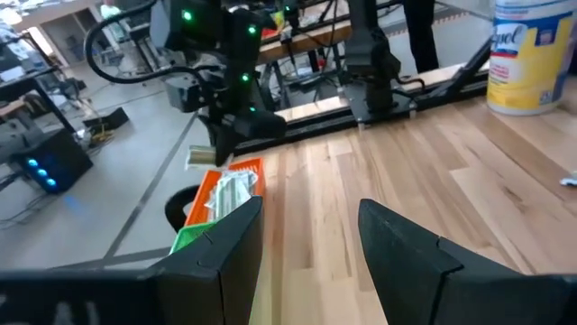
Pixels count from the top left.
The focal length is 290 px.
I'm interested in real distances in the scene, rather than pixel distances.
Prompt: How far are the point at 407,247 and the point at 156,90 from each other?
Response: 5654 mm

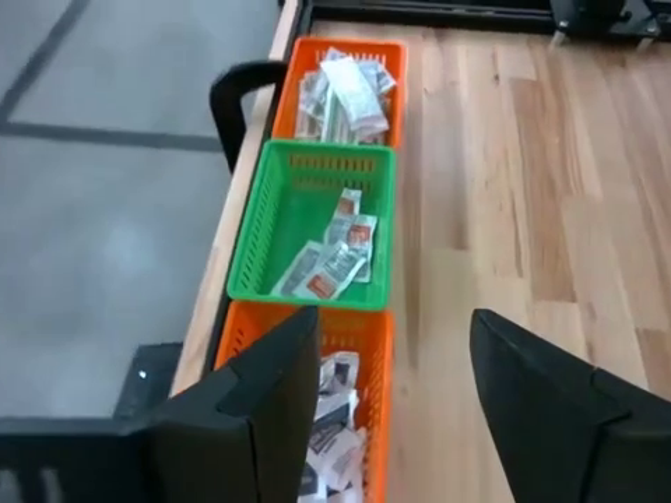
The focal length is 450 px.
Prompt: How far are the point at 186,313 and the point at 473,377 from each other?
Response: 1089 mm

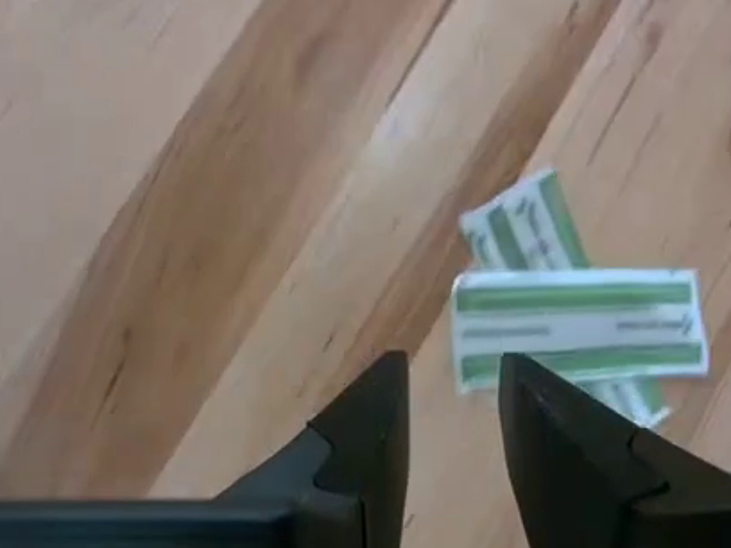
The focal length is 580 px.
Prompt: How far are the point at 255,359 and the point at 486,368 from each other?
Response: 66 mm

